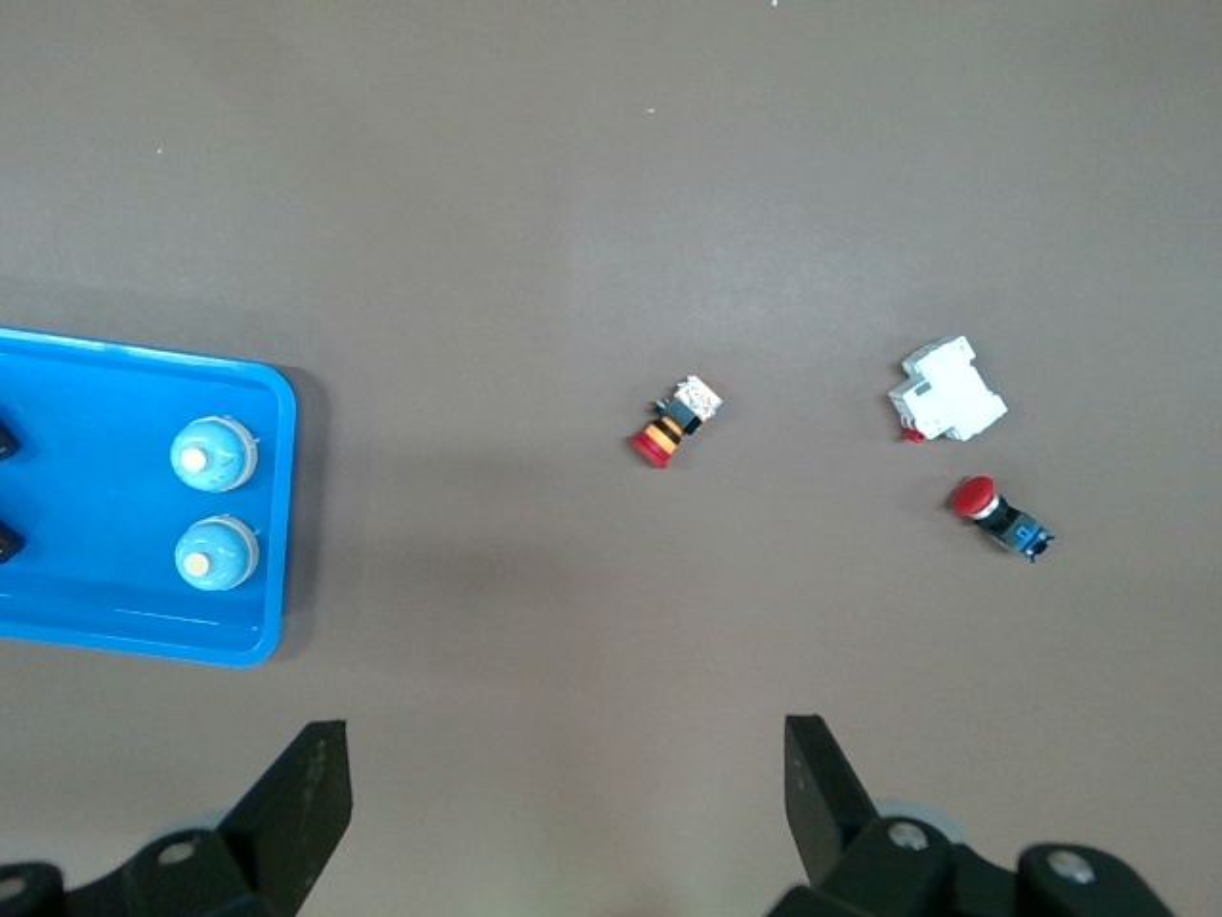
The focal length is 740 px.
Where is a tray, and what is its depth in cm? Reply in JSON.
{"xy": [96, 497], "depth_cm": 64.3}
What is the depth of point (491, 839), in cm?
68.9
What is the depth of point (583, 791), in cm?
68.1
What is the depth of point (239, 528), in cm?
63.1
